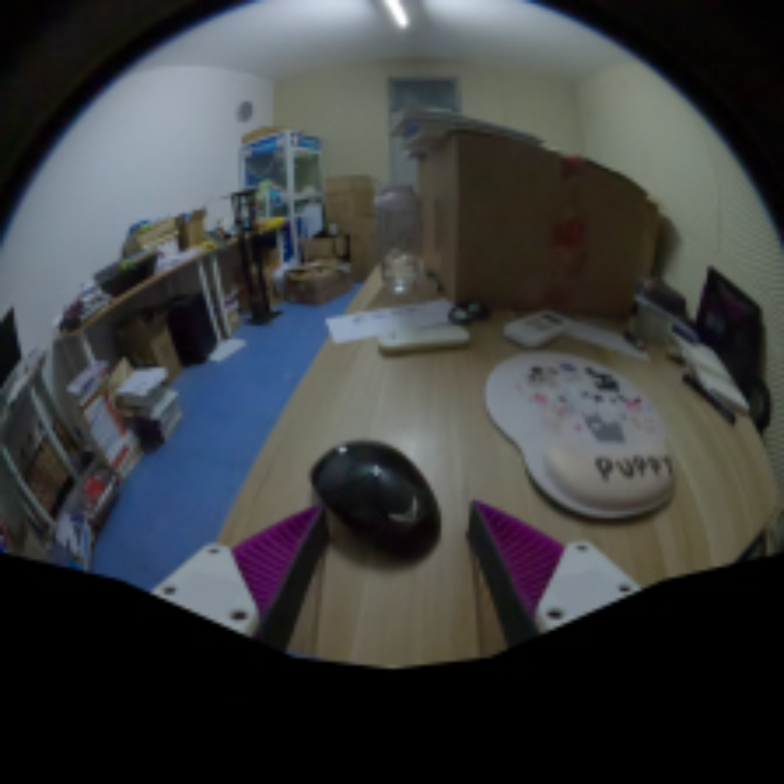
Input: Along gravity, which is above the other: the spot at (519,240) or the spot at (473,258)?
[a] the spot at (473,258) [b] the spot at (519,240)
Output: [b] the spot at (519,240)
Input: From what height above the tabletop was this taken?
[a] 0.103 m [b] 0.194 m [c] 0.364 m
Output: [b] 0.194 m
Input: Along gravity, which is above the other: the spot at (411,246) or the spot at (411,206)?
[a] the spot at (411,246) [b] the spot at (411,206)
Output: [b] the spot at (411,206)
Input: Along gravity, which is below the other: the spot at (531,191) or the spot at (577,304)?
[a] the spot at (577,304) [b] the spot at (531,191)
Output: [a] the spot at (577,304)
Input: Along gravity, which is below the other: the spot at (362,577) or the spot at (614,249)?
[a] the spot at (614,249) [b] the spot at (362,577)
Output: [b] the spot at (362,577)
